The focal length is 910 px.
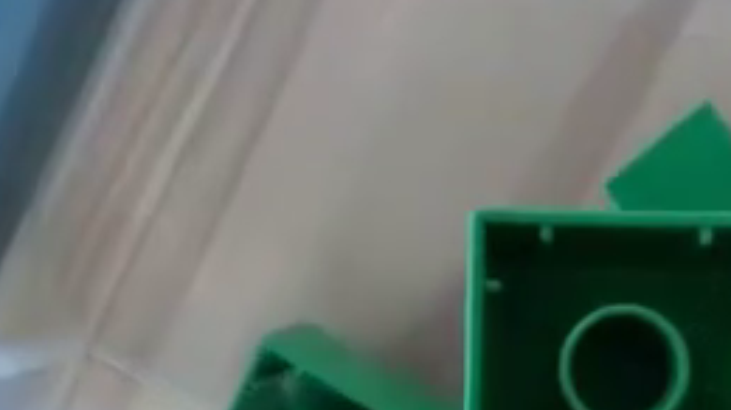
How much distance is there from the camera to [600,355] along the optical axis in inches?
3.67

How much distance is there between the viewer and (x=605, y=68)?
16.0 cm

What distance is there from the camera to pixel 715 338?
0.09 meters

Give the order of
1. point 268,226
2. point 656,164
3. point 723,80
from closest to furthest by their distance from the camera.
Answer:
point 656,164, point 723,80, point 268,226

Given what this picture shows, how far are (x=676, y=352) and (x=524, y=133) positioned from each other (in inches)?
3.33

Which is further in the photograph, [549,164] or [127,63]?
[127,63]

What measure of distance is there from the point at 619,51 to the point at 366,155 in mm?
49

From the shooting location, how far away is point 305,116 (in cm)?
17.6

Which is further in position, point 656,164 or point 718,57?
point 718,57

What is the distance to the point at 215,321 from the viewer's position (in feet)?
0.60

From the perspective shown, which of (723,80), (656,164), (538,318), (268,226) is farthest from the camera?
(268,226)

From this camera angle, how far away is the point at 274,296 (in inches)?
7.02

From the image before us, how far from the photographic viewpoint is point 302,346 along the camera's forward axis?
158 mm

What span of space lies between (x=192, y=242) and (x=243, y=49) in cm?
3.7

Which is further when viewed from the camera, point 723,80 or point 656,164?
point 723,80

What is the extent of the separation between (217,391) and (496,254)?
100 millimetres

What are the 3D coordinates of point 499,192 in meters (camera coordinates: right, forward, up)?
(0.024, 0.166, 0.002)

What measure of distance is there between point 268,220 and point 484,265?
8.7 cm

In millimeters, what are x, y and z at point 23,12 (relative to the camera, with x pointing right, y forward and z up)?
(-55, 169, 31)

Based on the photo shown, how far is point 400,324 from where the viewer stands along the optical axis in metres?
0.17

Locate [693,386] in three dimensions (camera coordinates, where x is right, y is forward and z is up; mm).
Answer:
(35, 92, -19)

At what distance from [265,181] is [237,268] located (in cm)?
1.7

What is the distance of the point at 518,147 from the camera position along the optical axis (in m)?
0.17
